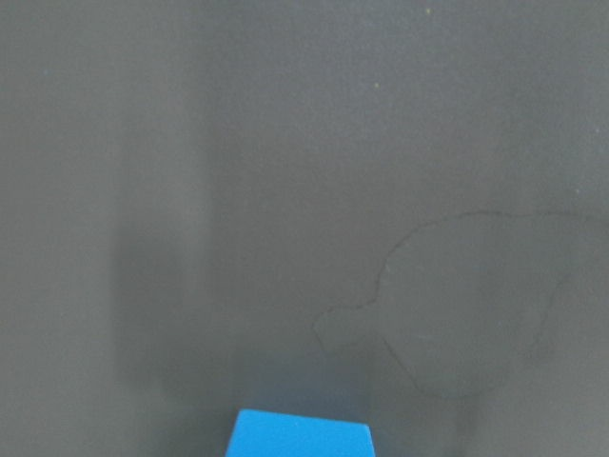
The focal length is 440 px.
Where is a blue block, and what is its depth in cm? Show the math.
Pixel: (263, 433)
Endpoints: (233, 433), (369, 433)
Size in the image = 369 - 233 = 136 px
Physical size ≈ 4.9 cm
Distance = focal length * physical size / size in the image = 440 * 4.9 / 136 = 15.9 cm
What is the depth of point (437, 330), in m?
0.16
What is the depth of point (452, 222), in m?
0.15
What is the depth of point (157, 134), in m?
0.15
